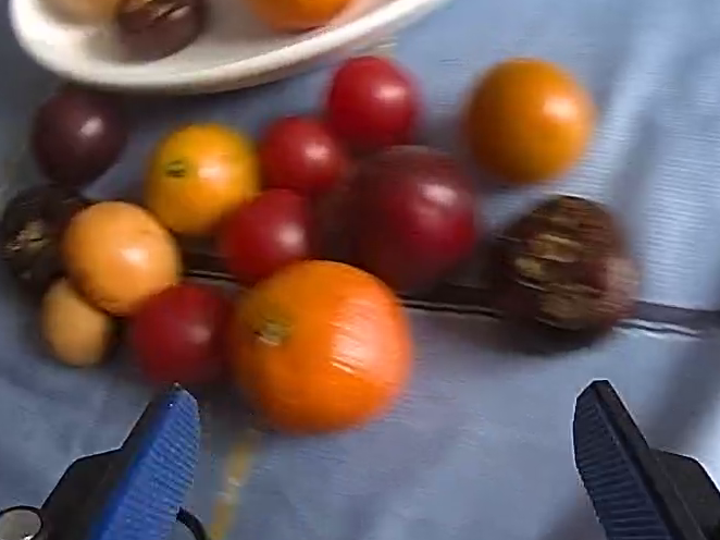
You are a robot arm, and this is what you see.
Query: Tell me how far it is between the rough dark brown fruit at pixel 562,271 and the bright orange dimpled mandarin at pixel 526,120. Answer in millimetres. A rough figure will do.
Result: About 43 mm
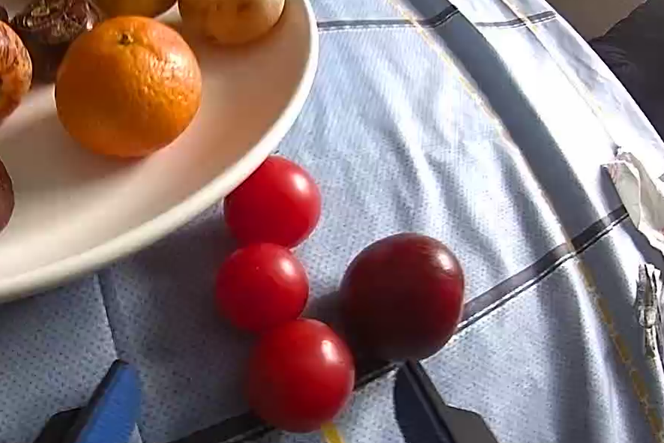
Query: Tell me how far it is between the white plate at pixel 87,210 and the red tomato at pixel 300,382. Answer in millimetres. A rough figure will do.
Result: About 82 mm
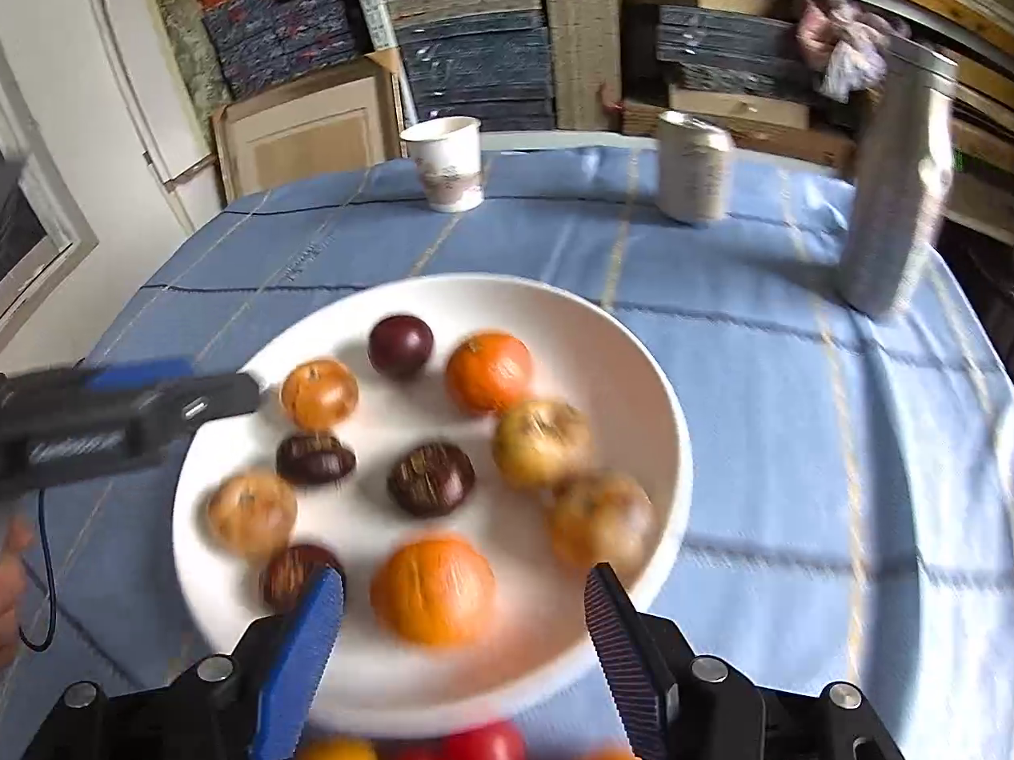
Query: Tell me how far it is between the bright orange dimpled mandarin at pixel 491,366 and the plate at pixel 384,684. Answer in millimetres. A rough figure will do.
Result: About 152 mm
